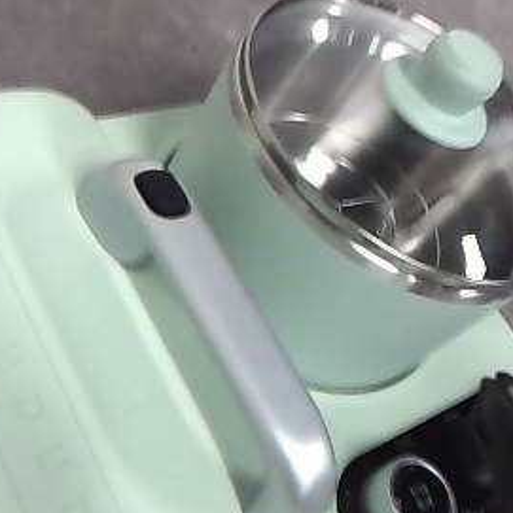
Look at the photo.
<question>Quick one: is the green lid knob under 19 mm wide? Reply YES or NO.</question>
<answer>NO</answer>
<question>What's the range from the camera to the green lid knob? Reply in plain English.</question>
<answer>Along the camera's viewing axis, the green lid knob is 326 mm out.</answer>
